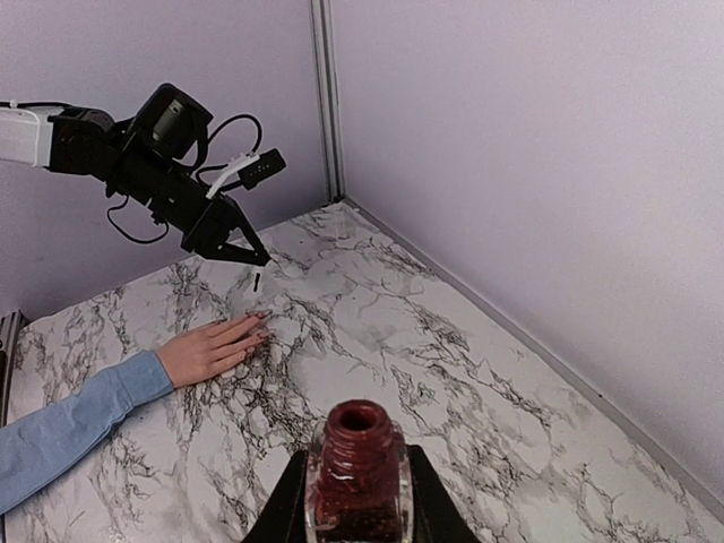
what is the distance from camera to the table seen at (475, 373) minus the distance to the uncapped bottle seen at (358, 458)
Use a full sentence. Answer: Behind the uncapped bottle seen at (358, 458), at a greater camera distance, sits the table seen at (475, 373), by 14.6 in.
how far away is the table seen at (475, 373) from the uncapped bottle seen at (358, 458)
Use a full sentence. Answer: The actual distance between the uncapped bottle seen at (358, 458) and the table seen at (475, 373) is close to 16.1 in.
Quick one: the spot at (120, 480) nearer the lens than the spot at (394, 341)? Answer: yes
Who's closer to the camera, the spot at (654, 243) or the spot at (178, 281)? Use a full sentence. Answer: The spot at (654, 243) and the spot at (178, 281) differ in depth, and the closer of them is the spot at (654, 243).
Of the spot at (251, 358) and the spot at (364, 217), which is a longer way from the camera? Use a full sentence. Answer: Of the spot at (251, 358) and the spot at (364, 217), the one with the larger depth is the spot at (364, 217).
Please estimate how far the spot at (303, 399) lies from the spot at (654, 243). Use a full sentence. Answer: The Euclidean distance from the spot at (303, 399) to the spot at (654, 243) measures 16.2 in.
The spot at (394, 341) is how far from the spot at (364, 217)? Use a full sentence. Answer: As the crow flies, the spot at (364, 217) to the spot at (394, 341) is 12.3 in.
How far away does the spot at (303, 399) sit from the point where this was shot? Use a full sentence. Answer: Seen from the camera, the spot at (303, 399) lies at a depth of 17.0 in.
